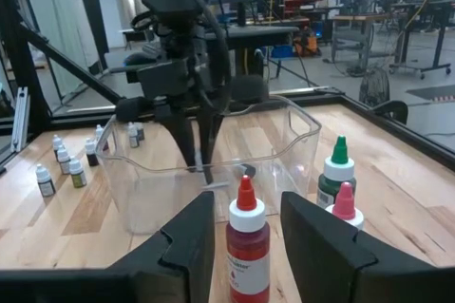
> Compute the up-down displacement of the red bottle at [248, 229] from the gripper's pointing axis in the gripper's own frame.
Down 7.7cm
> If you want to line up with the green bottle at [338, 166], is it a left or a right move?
Right
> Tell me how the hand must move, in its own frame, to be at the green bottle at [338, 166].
Right 10.1cm, down 6.0cm, forward 16.6cm
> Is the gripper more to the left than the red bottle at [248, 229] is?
Yes
